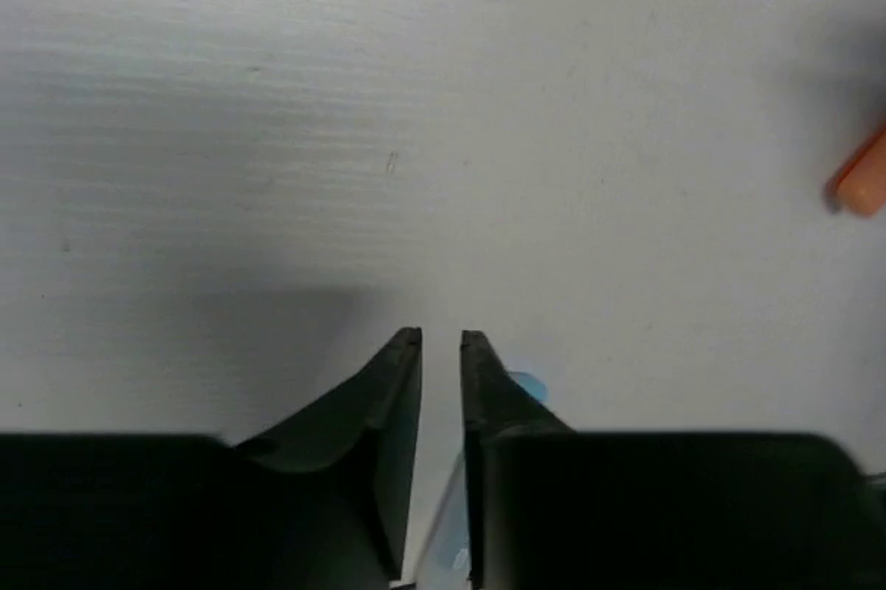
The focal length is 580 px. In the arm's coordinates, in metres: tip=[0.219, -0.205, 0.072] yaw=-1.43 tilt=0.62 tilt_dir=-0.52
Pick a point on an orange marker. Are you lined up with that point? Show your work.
Orange marker: pixel (882, 165)
Going straight down, the gripper lands at: (376, 261)
Gap right in the picture: about 0.230 m
Gap up in the picture: about 0.018 m
Picture right, in the arm's axes = (cos(yaw), sin(yaw)) = (cos(-1.43), sin(-1.43)) = (0.140, -0.990)
Picture up, in the arm's axes = (-sin(yaw), cos(yaw)) = (0.990, 0.140)
Move = gap right * picture right + gap up * picture up = 0.230 * (0.140, -0.990) + 0.018 * (0.990, 0.140) = (0.050, -0.225) m
Goal = tip + move = (0.219, -0.205) + (0.050, -0.225) = (0.269, -0.430) m
Distance to move = sqrt(0.050^2 + (-0.225)^2) = 0.230 m
Lined up (within 0.02 m)? 0.230 >= 0.02, so no
